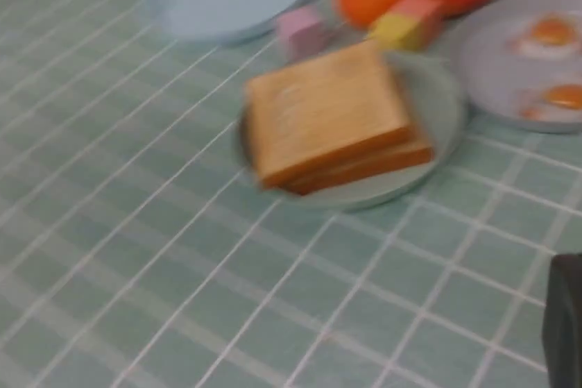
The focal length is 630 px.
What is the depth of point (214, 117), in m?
0.583
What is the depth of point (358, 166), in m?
0.470
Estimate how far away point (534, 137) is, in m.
0.504
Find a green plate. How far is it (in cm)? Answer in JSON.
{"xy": [430, 83], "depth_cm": 54.1}
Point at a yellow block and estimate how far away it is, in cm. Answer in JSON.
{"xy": [396, 31], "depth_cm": 56.7}
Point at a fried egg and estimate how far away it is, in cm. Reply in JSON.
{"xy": [562, 36], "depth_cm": 56.9}
